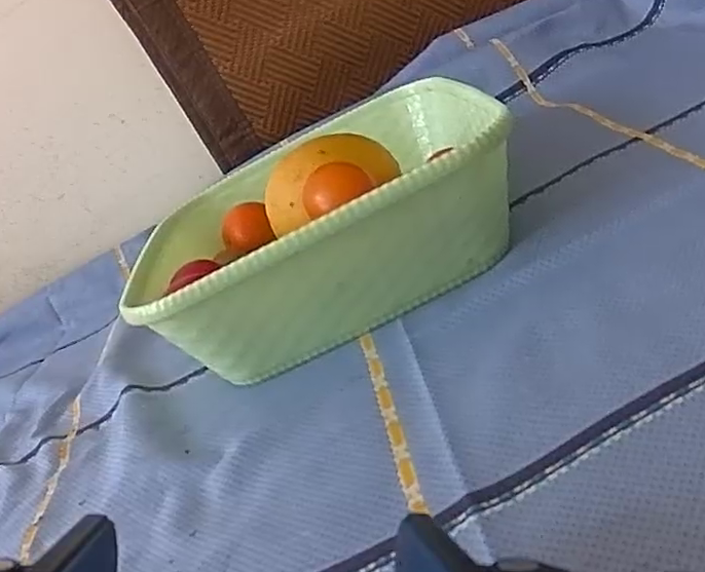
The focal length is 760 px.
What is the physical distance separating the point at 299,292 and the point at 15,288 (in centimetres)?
40.1

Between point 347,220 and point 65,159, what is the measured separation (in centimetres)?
37.0

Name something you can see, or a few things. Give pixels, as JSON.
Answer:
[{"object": "red fruit", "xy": [193, 274]}, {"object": "large yellow-orange fruit", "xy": [290, 170]}]

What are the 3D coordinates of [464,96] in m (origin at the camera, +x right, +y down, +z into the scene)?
(0.053, -0.088, 0.348)

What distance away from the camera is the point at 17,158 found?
0.55 m

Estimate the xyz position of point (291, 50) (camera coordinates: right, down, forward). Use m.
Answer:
(-0.040, -0.168, 0.527)

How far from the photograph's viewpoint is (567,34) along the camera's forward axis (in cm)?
49.2

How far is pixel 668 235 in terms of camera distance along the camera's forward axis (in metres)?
0.26

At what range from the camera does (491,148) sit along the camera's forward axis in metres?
0.27

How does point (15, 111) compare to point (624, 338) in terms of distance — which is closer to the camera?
point (624, 338)

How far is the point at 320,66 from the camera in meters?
0.53

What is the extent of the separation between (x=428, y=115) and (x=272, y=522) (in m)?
0.25

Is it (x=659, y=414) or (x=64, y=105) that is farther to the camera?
(x=64, y=105)

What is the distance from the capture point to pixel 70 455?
1.081 ft

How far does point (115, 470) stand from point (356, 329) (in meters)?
0.11

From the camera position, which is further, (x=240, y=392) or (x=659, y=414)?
(x=240, y=392)

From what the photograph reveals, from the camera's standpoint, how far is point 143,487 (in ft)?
0.89

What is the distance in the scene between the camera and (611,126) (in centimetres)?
36.3
